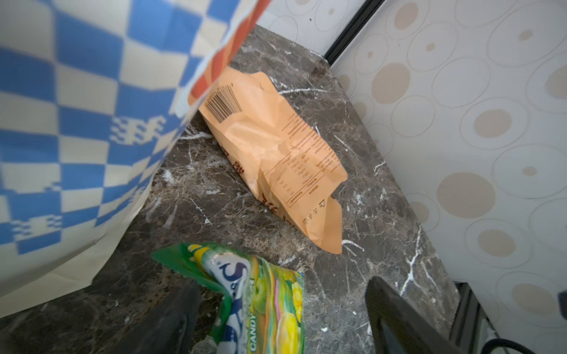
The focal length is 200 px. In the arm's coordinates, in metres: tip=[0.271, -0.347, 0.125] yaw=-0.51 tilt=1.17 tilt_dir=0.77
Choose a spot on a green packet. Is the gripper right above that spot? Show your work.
Green packet: pixel (257, 325)
Where the gripper would land: (246, 299)
Gap right in the image ~ 0.018 m
Gap up in the image ~ -0.013 m
Image right, in the arm's axes = (cos(yaw), sin(yaw)) = (cos(-0.51), sin(-0.51)) = (0.873, -0.488)
Image up, in the arm's axes = (-sin(yaw), cos(yaw)) = (0.488, 0.873)
Move = gap right * image right + gap up * image up = 0.018 * (0.873, -0.488) + (-0.013) * (0.488, 0.873) = (0.009, -0.020) m
Target = tip + move = (0.271, -0.347) + (0.009, -0.020) = (0.280, -0.367) m
Length of the move = sqrt(0.009**2 + (-0.020)**2) = 0.022 m
Lined up (within 0.02 m)? 0.022 >= 0.02, so no
